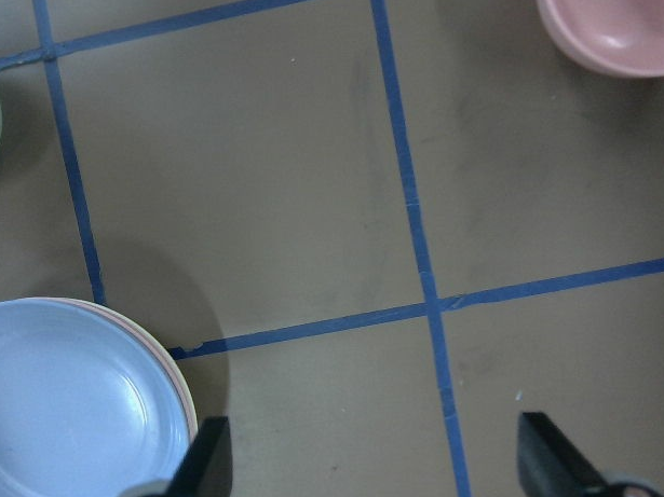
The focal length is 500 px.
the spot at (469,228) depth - 14 inches
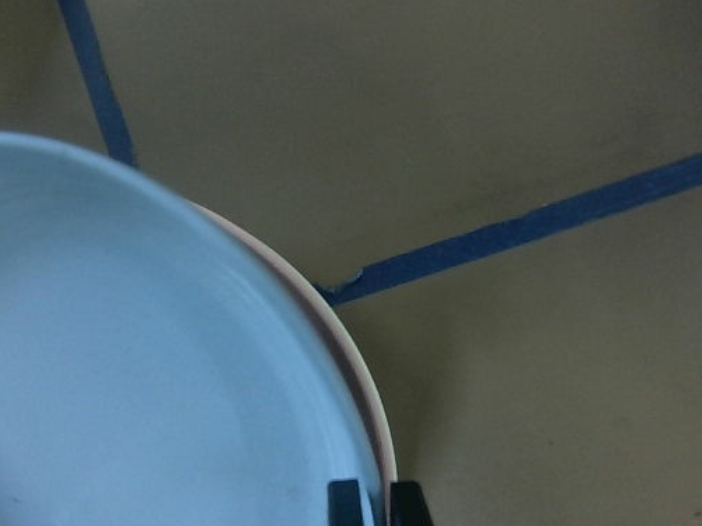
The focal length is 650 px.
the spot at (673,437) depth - 9 inches
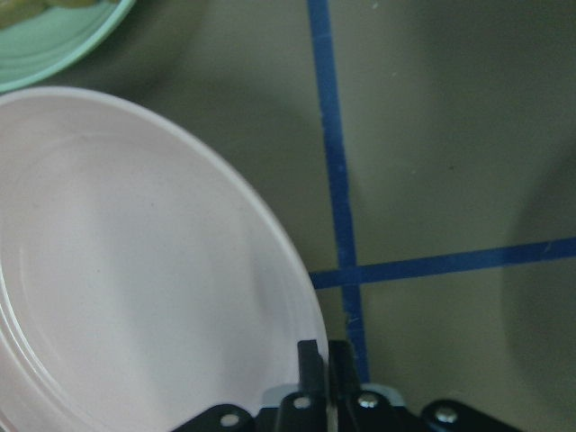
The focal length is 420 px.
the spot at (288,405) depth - 4 inches
